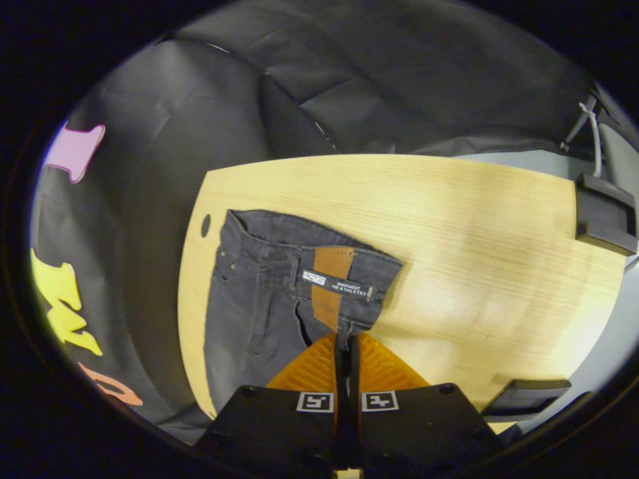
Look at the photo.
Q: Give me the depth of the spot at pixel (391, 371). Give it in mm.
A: 81
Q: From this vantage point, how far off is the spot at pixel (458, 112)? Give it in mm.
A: 555
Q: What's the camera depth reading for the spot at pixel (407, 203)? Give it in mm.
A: 163
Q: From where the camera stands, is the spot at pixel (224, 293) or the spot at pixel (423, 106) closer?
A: spot at pixel (224, 293)
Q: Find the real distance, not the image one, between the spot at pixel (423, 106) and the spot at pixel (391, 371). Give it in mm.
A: 881
